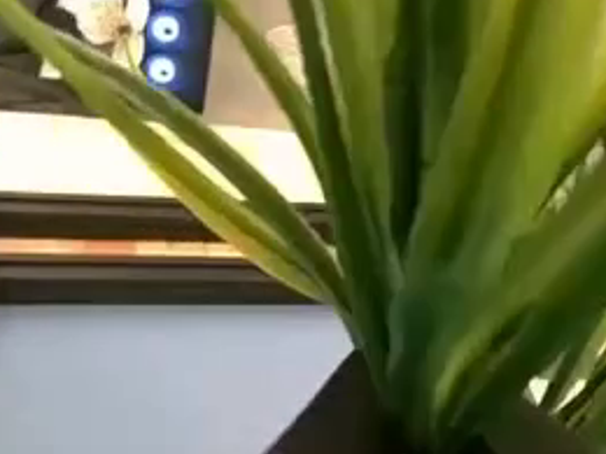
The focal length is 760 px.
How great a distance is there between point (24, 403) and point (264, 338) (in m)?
0.123

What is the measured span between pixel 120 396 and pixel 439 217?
1.022 feet

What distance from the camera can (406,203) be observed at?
0.087 meters

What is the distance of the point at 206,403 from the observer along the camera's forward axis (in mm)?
370

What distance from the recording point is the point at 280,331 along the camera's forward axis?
0.416 m

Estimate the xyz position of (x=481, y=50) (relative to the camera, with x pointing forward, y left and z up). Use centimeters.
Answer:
(7.7, -1.8, 1.8)

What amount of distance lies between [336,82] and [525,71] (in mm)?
20

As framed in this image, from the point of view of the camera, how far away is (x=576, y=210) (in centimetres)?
7.9

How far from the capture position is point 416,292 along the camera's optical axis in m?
0.086

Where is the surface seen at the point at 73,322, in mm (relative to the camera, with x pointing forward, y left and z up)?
(394, 117, -49)

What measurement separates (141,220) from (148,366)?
0.092 m

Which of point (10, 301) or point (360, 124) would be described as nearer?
point (360, 124)

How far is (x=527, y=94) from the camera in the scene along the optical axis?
7.7 centimetres

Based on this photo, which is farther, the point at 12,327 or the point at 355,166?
the point at 12,327

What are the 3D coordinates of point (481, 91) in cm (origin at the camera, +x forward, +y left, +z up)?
(7.8, -1.8, 1.4)

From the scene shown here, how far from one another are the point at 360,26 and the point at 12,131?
1.511 feet

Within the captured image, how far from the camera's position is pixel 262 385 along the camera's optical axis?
38.5 centimetres

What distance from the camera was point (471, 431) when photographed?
81 mm

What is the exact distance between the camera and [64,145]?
1.619 feet

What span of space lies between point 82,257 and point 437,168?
1.151 feet

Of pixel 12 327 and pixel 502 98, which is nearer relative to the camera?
pixel 502 98
